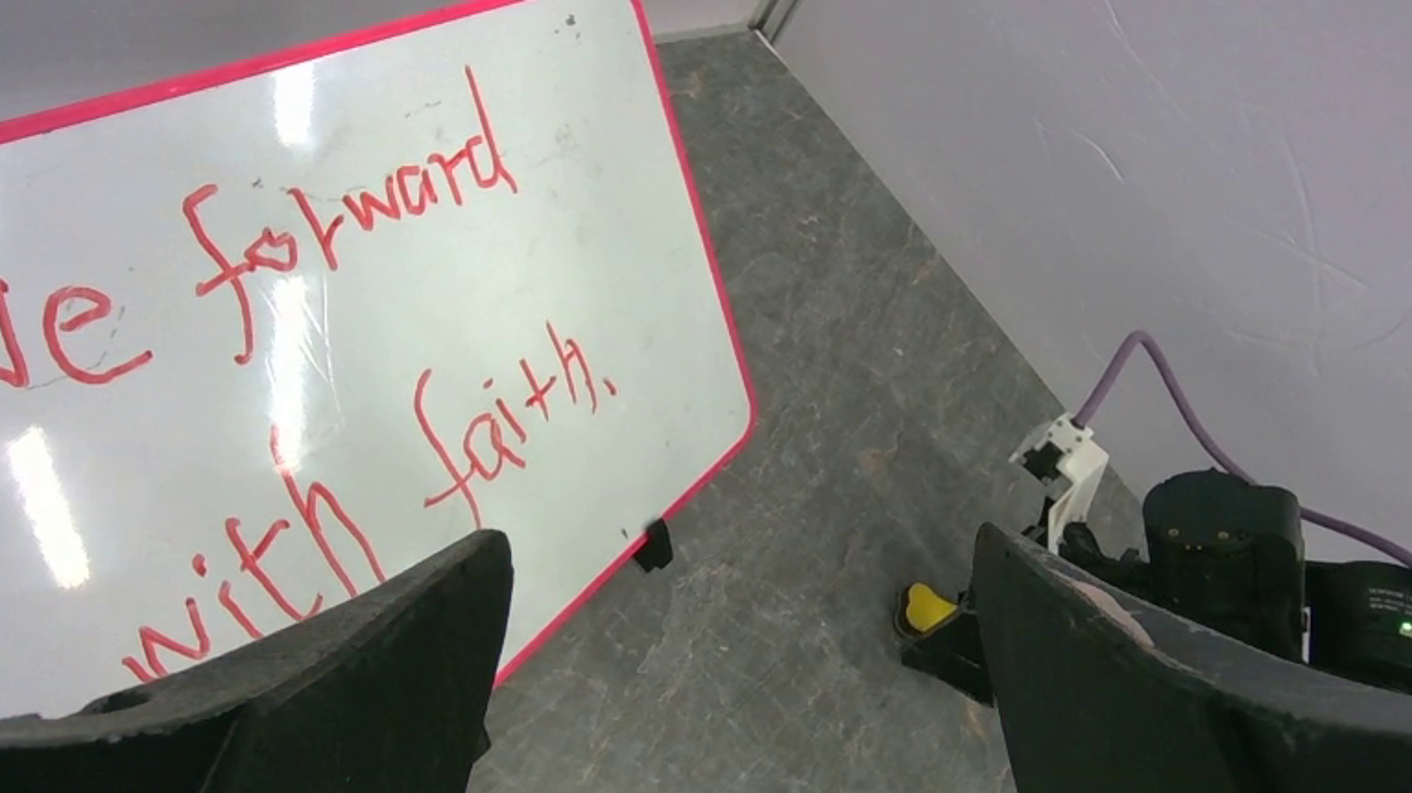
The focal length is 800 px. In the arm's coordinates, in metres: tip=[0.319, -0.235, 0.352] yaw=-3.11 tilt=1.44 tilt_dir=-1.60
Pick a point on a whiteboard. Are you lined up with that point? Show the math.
Whiteboard: pixel (347, 336)
Spot straight below the gripper: (471, 789)
Gap right in the image ~ -0.099 m
Gap up in the image ~ 0.151 m
Image right, in the arm's axes = (cos(yaw), sin(yaw)) = (cos(-3.11), sin(-3.11)) = (-1.000, -0.032)
Image up, in the arm's axes = (-sin(yaw), cos(yaw)) = (0.032, -1.000)
Move = gap right * image right + gap up * image up = -0.099 * (-1.000, -0.032) + 0.151 * (0.032, -1.000) = (0.104, -0.148) m
Target = tip + move = (0.319, -0.235) + (0.104, -0.148) = (0.423, -0.383) m
Distance to move = sqrt(0.104**2 + (-0.148)**2) = 0.181 m
Lined up (within 0.02 m)? 0.181 >= 0.02, so no
